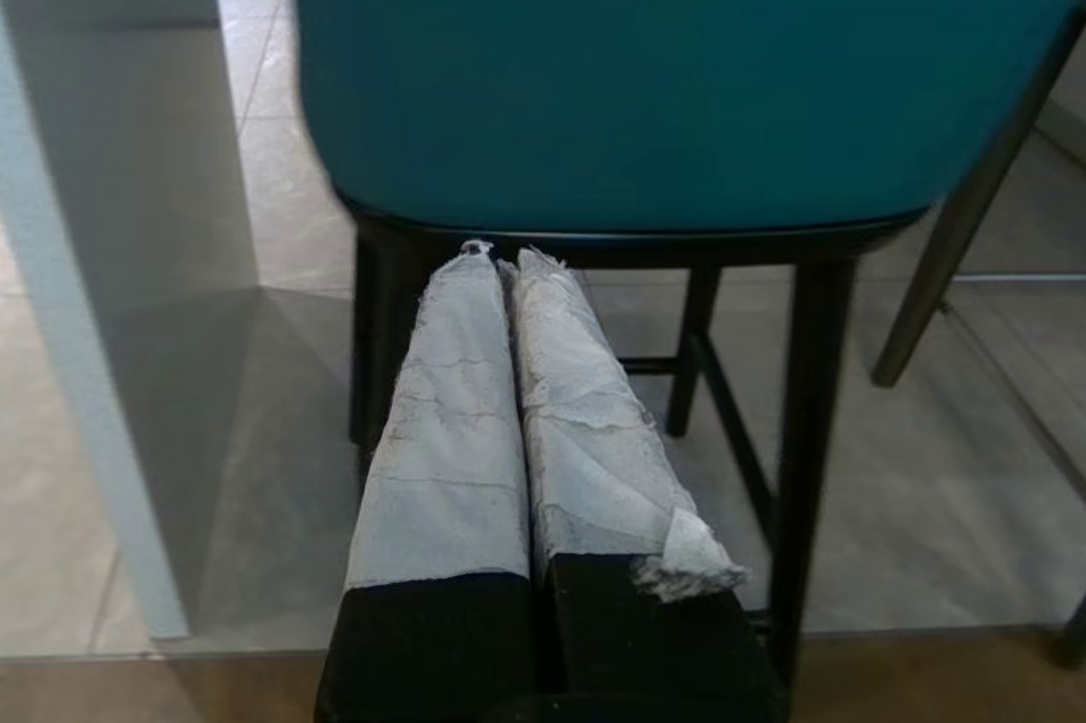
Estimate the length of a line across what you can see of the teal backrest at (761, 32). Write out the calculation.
True size: about 36.0 cm
Edges: (300, 32), (1051, 32)
Apparent size = 1051 - 300 = 751 px
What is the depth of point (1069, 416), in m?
1.17
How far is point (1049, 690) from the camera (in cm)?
86.6
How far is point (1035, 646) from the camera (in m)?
0.90
